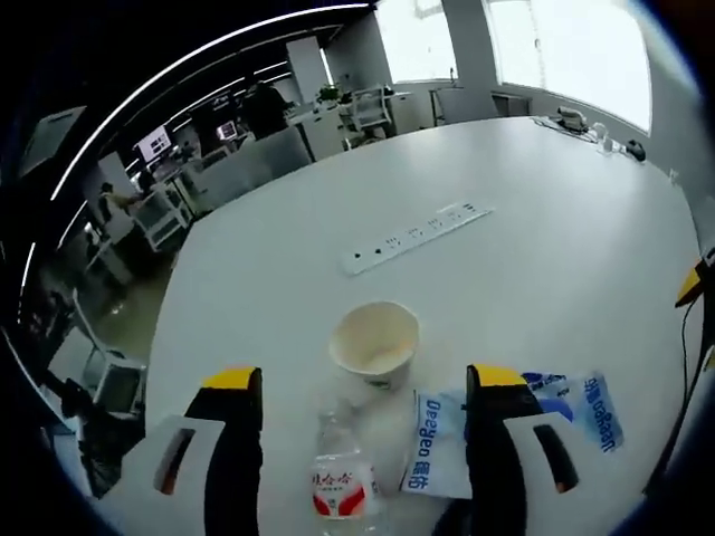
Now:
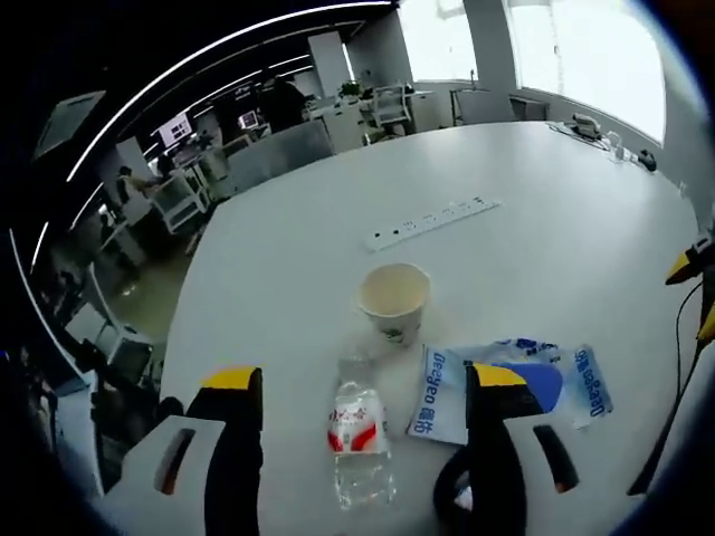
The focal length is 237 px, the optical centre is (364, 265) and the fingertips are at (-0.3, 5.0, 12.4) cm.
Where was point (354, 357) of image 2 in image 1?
[334, 412]
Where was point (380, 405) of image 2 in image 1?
[367, 466]
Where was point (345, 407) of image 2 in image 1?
[328, 471]
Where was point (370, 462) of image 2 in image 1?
[360, 524]
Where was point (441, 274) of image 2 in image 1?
[430, 301]
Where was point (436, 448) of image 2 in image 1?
[432, 502]
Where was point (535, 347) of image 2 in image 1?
[541, 381]
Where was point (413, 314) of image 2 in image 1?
[401, 366]
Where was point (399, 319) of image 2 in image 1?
[384, 375]
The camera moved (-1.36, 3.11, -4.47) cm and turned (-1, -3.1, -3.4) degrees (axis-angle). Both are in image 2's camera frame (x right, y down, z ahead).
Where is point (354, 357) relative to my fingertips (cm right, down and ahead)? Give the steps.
Same point in image 1: (334, 412)
Lens distortion: too large to triangulate
Depth by eye ≈ 26.4 cm
Right of the camera ≈ -1.1 cm
Down from the camera ≈ 10.8 cm
From the fingertips = (right, down, depth) - fingertips = (-1.1, 10.8, 26.4) - (-0.3, 5.0, 12.4) = (-0.8, 5.8, 14.0) cm
Between the fingers? no
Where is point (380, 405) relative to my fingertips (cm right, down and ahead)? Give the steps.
Same point in image 1: (367, 466)
Lens distortion: too large to triangulate
Depth by eye ≈ 18.0 cm
Right of the camera ≈ 1.4 cm
Down from the camera ≈ 12.3 cm
From the fingertips = (right, down, depth) - fingertips = (1.4, 12.3, 18.0) - (-0.3, 5.0, 12.4) = (1.7, 7.3, 5.6) cm
Between the fingers? no
